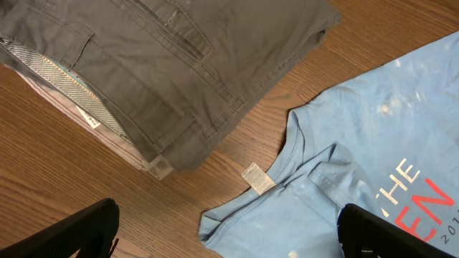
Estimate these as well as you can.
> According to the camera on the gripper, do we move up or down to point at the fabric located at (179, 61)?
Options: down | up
up
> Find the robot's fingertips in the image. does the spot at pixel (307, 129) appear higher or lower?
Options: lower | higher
higher
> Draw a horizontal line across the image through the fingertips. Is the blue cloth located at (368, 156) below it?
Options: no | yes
no
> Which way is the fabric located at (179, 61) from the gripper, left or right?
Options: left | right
left
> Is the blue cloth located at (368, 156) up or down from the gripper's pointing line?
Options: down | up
down
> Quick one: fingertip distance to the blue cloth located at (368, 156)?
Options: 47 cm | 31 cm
31 cm
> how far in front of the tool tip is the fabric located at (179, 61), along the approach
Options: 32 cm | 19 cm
19 cm
